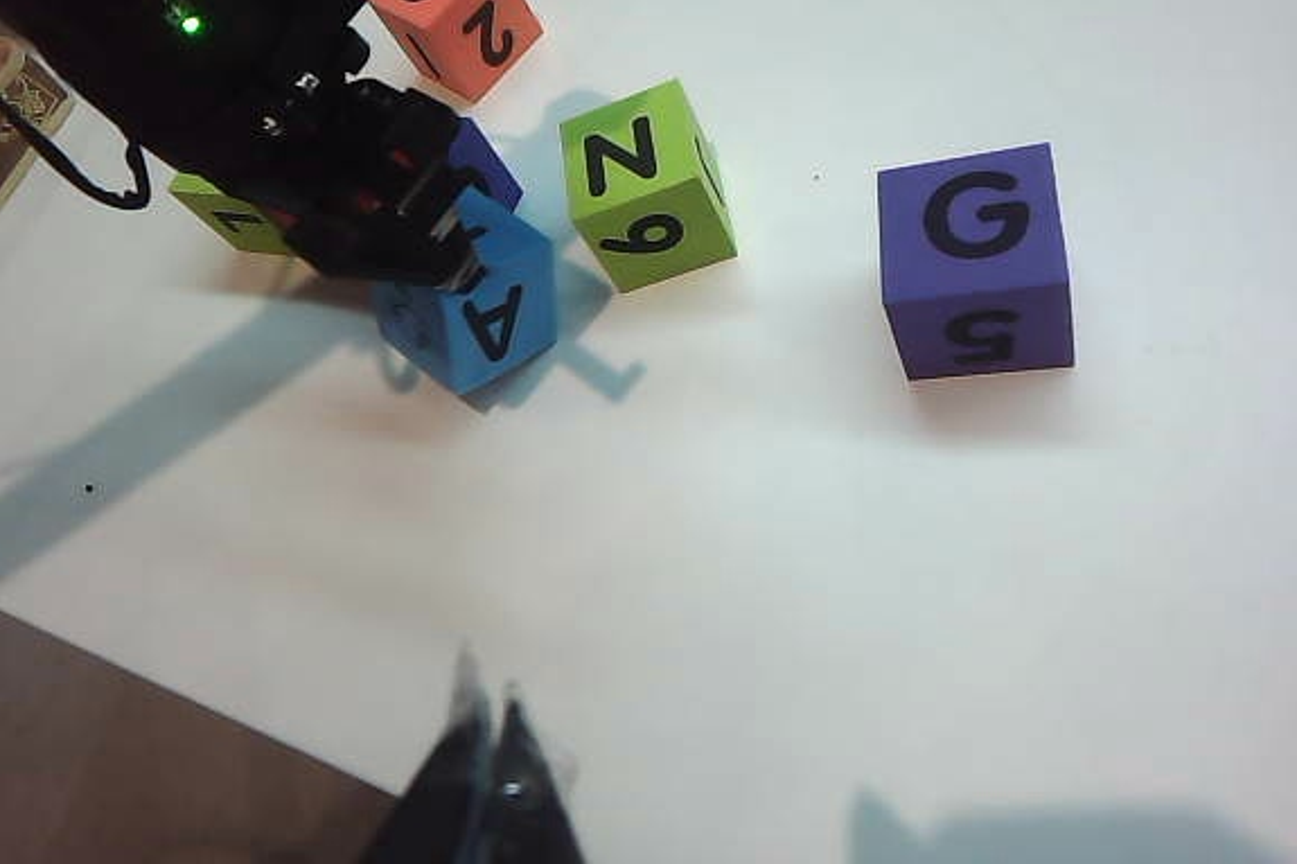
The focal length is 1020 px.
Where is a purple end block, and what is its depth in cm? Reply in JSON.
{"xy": [973, 249], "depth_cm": 30.0}
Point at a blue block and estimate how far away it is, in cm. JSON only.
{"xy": [468, 339], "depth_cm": 36.8}
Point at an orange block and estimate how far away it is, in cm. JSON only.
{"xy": [463, 28], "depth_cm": 48.0}
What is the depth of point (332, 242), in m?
0.29
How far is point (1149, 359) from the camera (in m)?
0.32
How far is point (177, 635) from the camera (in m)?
0.41
